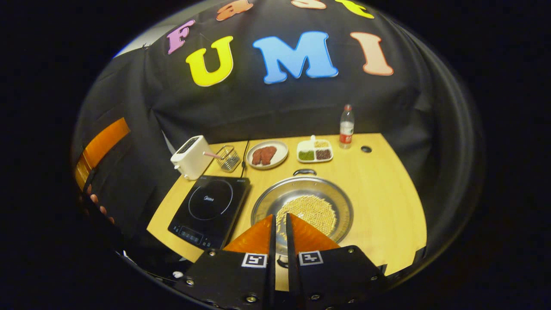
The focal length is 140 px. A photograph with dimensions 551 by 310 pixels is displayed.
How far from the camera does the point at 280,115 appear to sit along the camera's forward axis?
700mm

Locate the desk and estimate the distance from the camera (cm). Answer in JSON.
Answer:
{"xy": [387, 193], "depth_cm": 34.7}

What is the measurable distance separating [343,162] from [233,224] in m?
0.51

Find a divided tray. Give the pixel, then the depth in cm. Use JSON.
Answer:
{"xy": [314, 151], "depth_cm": 62.2}

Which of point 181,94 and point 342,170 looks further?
point 181,94

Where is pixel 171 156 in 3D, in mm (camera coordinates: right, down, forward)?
(-814, -20, 854)

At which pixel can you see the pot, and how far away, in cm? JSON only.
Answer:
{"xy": [301, 209], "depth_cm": 39.2}

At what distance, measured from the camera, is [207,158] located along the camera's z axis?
0.72 metres

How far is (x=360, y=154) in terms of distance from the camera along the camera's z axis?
1.787 feet

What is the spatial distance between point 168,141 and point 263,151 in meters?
0.75

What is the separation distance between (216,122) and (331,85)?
699 millimetres

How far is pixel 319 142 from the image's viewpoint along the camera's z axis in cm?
67.2

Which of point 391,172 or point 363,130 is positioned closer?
point 391,172

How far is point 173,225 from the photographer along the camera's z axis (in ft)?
1.16

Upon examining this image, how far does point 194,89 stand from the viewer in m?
0.62

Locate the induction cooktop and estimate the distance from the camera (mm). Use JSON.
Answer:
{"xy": [211, 206], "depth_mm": 420}

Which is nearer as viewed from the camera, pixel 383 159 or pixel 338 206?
pixel 338 206

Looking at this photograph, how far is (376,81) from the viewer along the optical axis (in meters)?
0.44

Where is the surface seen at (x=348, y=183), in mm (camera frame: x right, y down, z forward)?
(257, 101, 445)

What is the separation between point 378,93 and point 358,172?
465 millimetres

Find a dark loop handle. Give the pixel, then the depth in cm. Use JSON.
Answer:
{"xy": [304, 172], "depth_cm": 54.1}

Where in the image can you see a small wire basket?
(228, 158)

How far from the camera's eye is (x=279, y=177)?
1.839 feet
